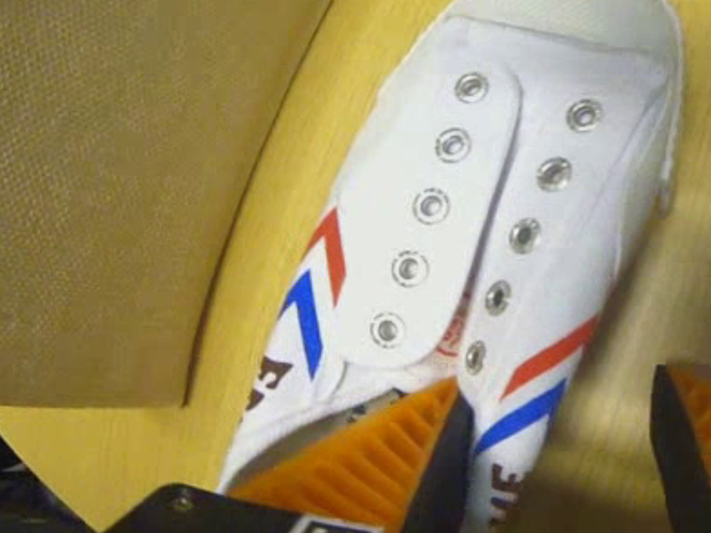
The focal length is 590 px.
Relative to the camera, pixel (111, 336) is deeper than the storage box at pixel (60, 64) by 5.9 cm.
The distance from the camera to pixel (127, 214) is 19.5 cm.
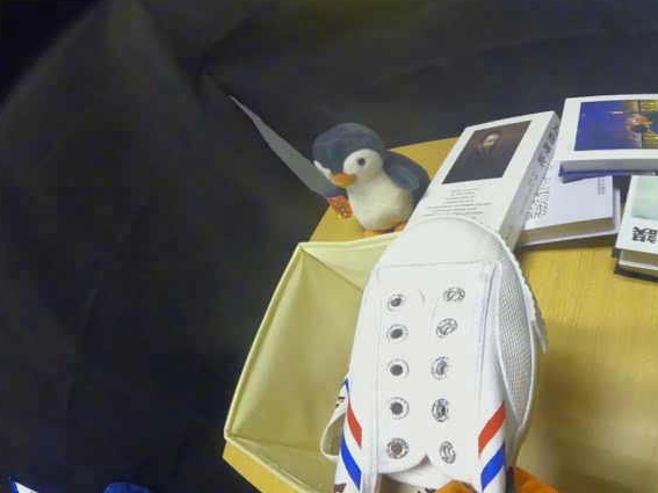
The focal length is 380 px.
Relative to the camera, the open pale-yellow fabric storage box at pixel (287, 365) is deeper than the white canvas shoe at pixel (439, 365) by 32.1 cm.
The distance from the camera to pixel (257, 212) is 118.1 cm.
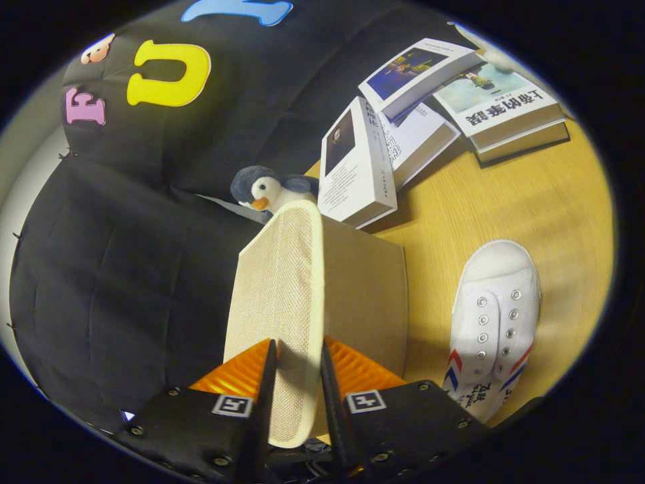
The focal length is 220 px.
Relative to the camera, the small plush penguin at pixel (268, 190) is deeper than pixel (408, 269) by 12.7 cm.
The distance from the camera to pixel (151, 146) is 63.3 cm.
